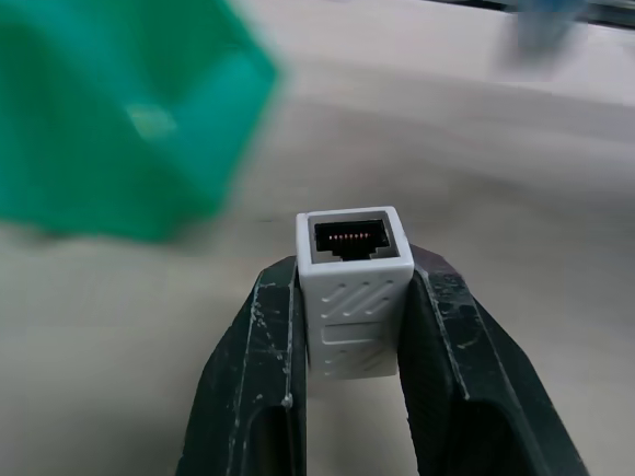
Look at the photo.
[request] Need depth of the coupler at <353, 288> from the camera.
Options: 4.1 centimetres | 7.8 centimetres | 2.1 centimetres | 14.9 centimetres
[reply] 7.8 centimetres
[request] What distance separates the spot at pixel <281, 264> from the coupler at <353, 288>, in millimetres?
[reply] 15 millimetres
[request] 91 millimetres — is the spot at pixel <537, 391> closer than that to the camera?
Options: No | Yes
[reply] Yes
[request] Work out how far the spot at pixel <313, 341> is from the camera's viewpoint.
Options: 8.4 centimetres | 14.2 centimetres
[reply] 8.4 centimetres
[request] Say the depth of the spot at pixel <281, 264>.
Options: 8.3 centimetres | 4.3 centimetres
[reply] 8.3 centimetres
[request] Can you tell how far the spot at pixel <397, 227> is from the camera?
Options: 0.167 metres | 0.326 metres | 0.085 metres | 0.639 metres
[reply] 0.085 metres
